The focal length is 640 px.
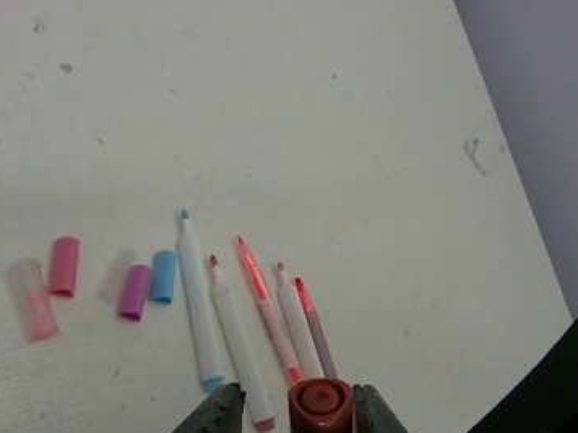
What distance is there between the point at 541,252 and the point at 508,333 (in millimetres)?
153

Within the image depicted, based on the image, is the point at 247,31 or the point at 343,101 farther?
the point at 343,101

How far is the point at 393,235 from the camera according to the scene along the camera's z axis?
538mm

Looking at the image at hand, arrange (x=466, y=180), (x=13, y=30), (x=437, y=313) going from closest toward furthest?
(x=13, y=30) → (x=437, y=313) → (x=466, y=180)

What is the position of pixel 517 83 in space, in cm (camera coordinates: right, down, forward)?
(28.9, -16.8, 80.1)

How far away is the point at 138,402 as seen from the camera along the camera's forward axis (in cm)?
33.6

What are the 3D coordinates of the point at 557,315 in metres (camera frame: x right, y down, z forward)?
(0.301, 0.110, 0.679)

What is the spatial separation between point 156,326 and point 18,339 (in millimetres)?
75

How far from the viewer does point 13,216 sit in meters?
0.335

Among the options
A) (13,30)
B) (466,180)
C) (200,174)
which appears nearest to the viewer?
(13,30)

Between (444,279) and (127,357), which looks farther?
(444,279)

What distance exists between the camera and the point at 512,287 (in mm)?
639

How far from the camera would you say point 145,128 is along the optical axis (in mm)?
412

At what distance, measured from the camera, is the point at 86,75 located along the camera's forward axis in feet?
1.309

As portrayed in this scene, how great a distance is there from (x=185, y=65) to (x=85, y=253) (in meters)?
0.167

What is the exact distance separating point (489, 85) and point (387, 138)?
0.311 metres

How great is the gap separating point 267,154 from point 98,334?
0.636ft

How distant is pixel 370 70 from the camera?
2.010 feet

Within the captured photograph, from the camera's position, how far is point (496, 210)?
0.676 metres

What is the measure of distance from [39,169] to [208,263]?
0.359 feet

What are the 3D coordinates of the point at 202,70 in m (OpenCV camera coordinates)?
(-0.060, -0.101, 0.464)

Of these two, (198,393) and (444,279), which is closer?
(198,393)

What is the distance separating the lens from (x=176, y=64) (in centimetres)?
45.1
